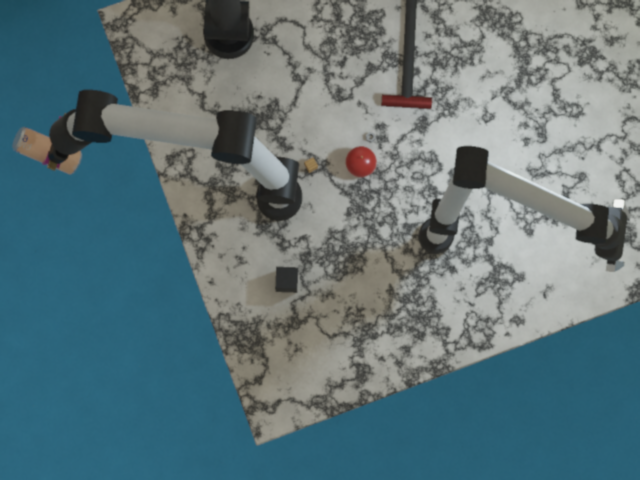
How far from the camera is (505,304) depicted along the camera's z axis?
3083mm

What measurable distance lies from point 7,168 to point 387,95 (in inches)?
45.83

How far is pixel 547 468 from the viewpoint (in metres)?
3.648

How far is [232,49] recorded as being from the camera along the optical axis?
315.4 cm

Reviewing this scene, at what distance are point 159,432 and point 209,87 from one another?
965mm

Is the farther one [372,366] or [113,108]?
[372,366]

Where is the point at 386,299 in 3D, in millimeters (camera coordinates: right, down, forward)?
(142, 127, 3080)

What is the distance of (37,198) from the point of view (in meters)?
3.769

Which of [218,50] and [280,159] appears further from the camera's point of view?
[218,50]

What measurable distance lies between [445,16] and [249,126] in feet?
2.441

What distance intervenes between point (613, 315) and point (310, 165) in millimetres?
1057

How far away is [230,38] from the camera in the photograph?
10.135 ft

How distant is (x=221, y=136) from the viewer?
8.710ft

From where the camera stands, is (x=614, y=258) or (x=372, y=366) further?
(x=372, y=366)

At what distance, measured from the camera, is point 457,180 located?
2514mm

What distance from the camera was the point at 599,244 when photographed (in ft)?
9.053

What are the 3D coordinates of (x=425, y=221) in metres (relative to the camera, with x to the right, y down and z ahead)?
(0.226, -0.040, 3.084)
